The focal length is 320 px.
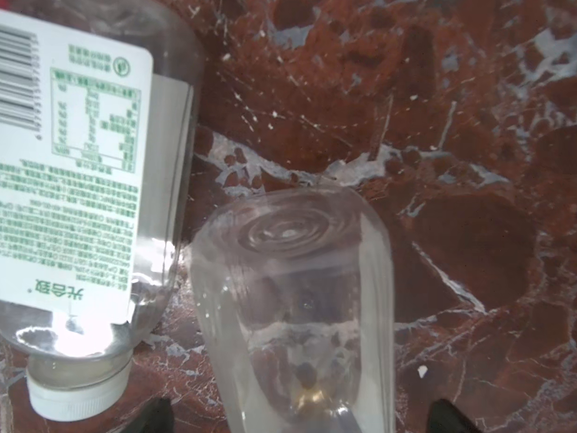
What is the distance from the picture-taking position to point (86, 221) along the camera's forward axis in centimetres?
11.6

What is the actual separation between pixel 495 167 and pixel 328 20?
10.0cm

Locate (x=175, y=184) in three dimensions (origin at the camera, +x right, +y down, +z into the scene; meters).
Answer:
(-0.044, -0.011, 0.124)

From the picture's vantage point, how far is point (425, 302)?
16.7 centimetres

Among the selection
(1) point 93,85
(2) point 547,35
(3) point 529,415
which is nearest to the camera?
(1) point 93,85

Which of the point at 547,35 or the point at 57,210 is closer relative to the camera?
the point at 57,210

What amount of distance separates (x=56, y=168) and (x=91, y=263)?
34 mm

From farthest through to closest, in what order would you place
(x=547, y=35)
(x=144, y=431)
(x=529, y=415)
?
1. (x=529, y=415)
2. (x=547, y=35)
3. (x=144, y=431)

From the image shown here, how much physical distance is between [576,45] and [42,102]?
21.1 centimetres

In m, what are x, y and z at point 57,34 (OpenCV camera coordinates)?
(-0.071, -0.052, 0.101)

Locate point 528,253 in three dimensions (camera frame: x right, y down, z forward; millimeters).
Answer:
(124, 18, 160)

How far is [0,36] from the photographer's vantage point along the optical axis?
0.102 metres

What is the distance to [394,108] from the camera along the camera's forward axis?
14.5 cm

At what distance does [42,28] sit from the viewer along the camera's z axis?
0.101 m

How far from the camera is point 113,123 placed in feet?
0.356

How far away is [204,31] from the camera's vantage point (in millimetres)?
139

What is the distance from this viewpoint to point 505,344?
17.2 cm

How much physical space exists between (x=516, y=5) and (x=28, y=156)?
19.7 centimetres

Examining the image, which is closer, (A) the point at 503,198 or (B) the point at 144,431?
(B) the point at 144,431

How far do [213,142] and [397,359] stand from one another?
0.147 m

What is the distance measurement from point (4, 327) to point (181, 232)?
0.244 ft

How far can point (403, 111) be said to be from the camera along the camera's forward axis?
145 mm

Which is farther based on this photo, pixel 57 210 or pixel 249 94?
pixel 249 94
